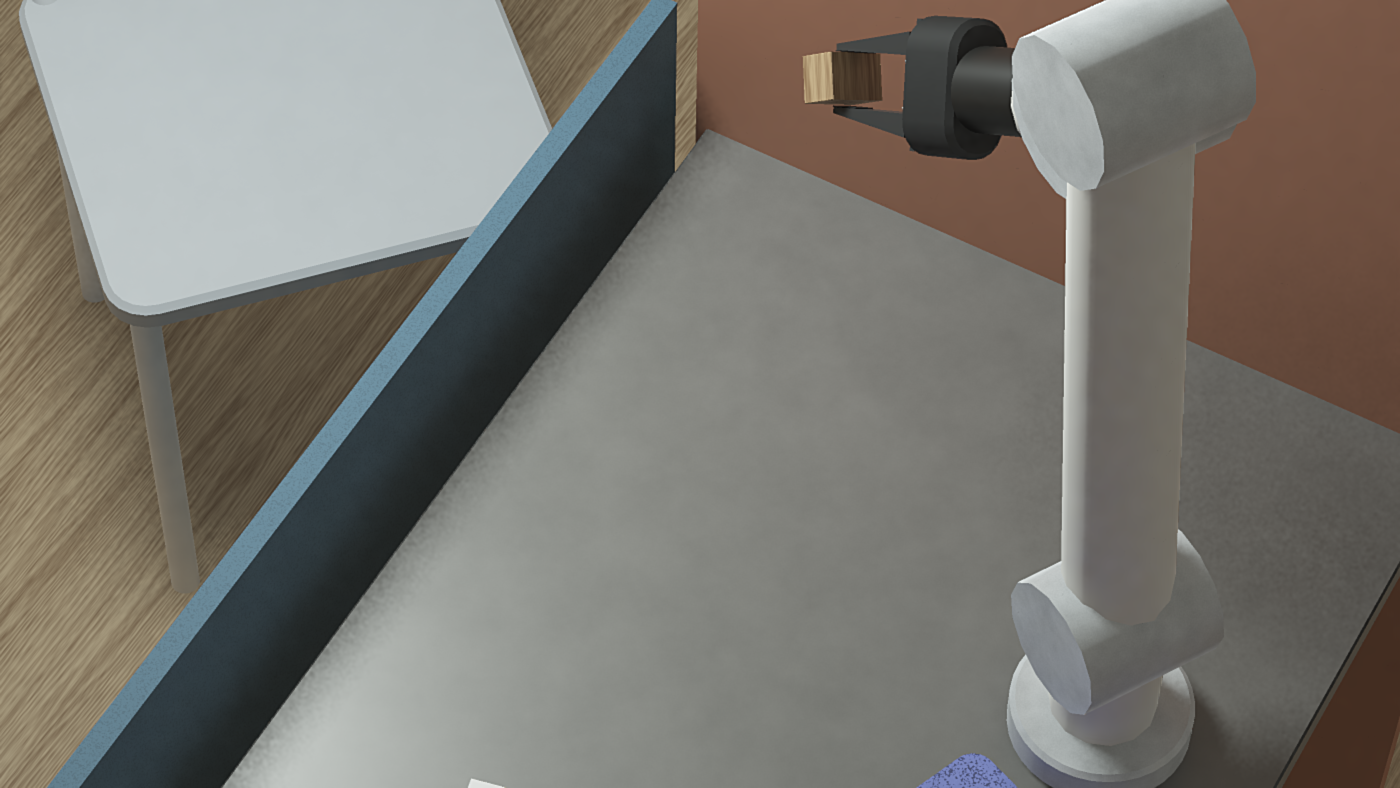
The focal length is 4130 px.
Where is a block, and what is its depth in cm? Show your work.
Pixel: (842, 78)
Edges: (804, 78), (880, 78)
Apparent size = 880 - 804 = 76 px
True size ≈ 5.7 cm
Depth = focal length · true size / apparent size = 4130 · 5.7 / 76 = 309.8 cm
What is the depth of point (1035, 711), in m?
3.091
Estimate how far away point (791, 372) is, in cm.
331.9
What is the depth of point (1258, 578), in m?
3.207
